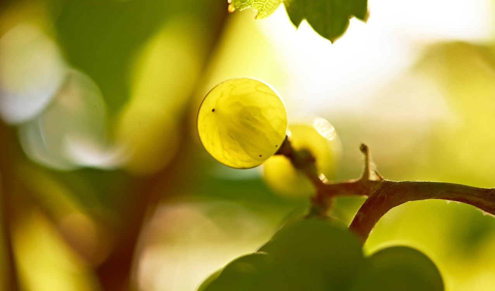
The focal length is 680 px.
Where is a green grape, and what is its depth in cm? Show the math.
Location: (318, 251)
Edges: (273, 238), (363, 264)
Apparent span = sqrt((363 - 273)^2 + (264 - 238)^2) = 94 px
Physical span: about 1.3 cm
Distance from the camera = focal length * physical span / apparent span = 680 * 1.3 / 94 = 9.4 cm
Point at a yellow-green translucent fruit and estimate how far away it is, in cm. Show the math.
Location: (242, 122)
Edges: (219, 161), (264, 84)
Apparent span = sqrt((264 - 219)^2 + (161 - 84)^2) = 89 px
Physical span: about 1.6 cm
Distance from the camera = focal length * physical span / apparent span = 680 * 1.6 / 89 = 12.2 cm
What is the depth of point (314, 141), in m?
0.145
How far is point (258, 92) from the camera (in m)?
0.119
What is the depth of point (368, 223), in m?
0.105
